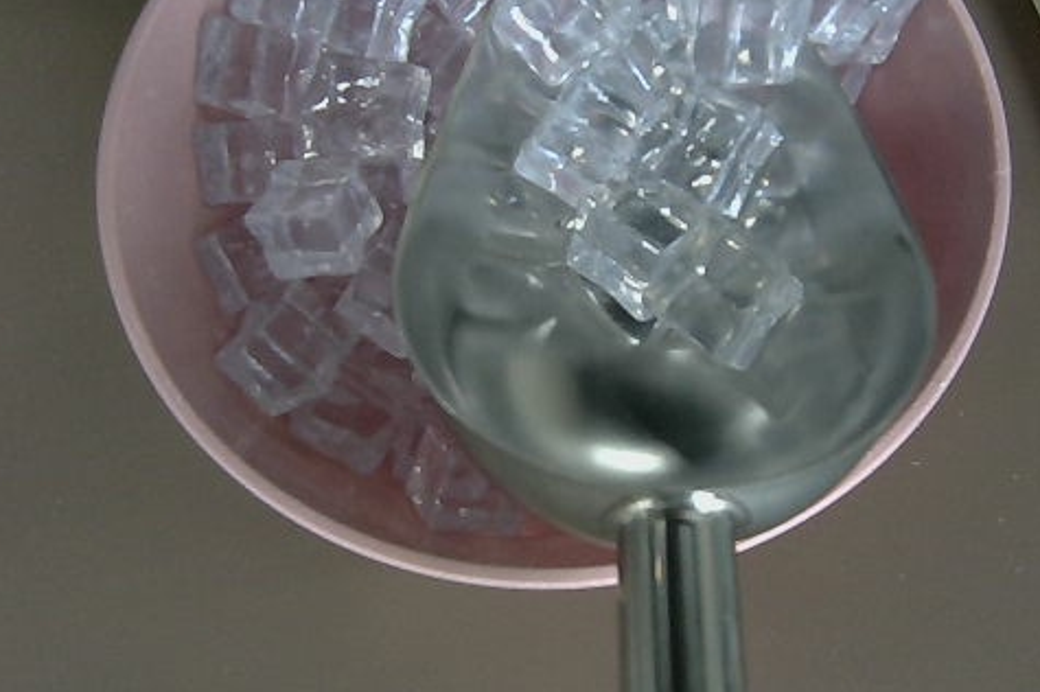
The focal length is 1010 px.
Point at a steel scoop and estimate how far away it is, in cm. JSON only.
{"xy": [666, 454], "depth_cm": 12.5}
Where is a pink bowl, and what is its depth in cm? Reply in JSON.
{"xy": [933, 114], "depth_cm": 23.9}
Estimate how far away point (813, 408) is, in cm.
13.1
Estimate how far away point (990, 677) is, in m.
0.279
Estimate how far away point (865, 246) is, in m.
0.144
